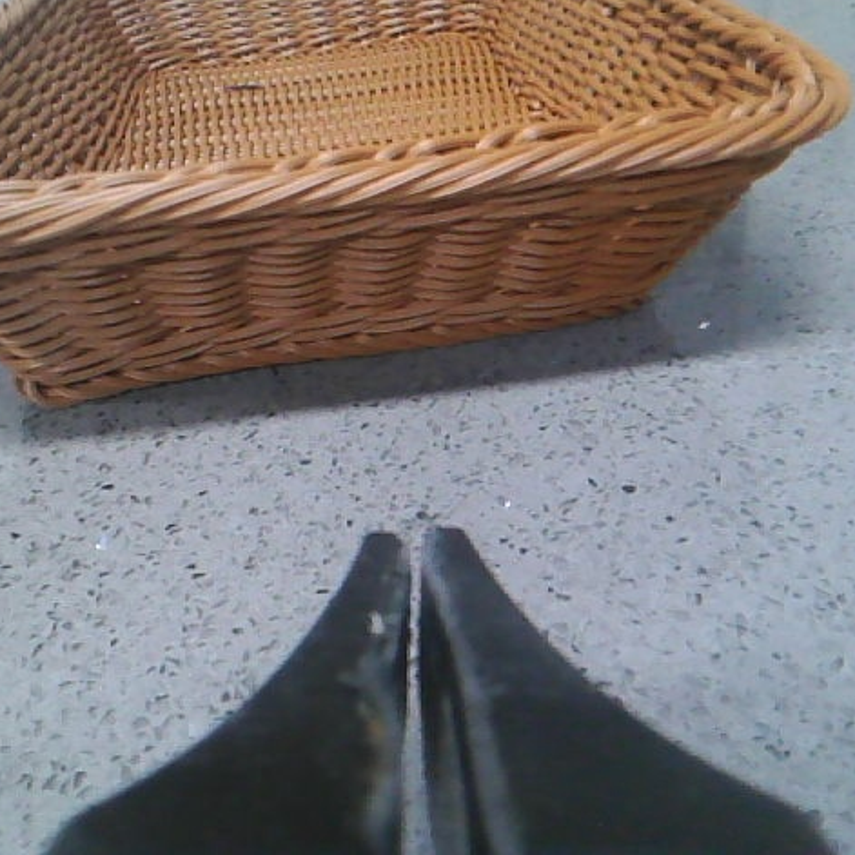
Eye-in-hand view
[request] tool tip to the brown wicker basket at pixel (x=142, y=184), distance please
[metres]
[reply] About 0.109 m.
